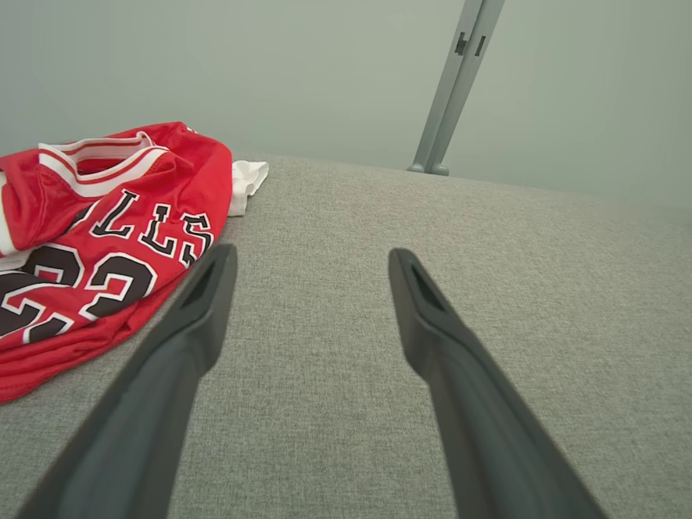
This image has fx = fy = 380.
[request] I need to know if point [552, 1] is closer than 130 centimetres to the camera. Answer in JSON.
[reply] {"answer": true}
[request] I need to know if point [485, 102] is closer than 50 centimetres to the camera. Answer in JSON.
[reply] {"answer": false}
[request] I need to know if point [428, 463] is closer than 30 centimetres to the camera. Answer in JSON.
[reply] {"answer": true}
